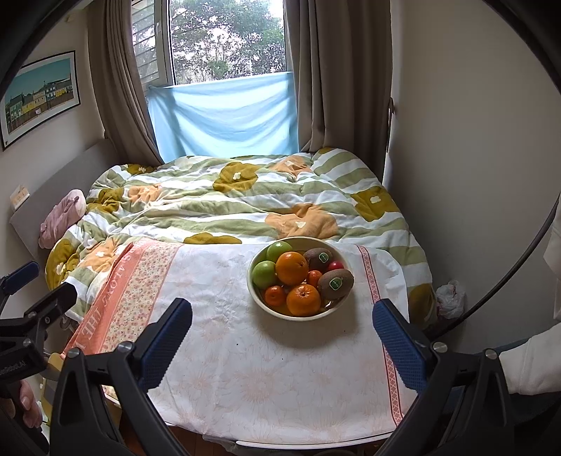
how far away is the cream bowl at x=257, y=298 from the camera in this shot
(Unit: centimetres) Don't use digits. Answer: thirty-seven centimetres
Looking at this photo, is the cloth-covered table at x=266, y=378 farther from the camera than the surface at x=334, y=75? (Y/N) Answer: N
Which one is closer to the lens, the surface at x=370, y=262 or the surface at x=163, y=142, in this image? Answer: the surface at x=370, y=262
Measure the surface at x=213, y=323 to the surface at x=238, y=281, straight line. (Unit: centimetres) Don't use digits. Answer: eleven centimetres
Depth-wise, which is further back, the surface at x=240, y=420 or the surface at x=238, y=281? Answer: the surface at x=238, y=281
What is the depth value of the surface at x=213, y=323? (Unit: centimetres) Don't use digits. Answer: thirty-six centimetres
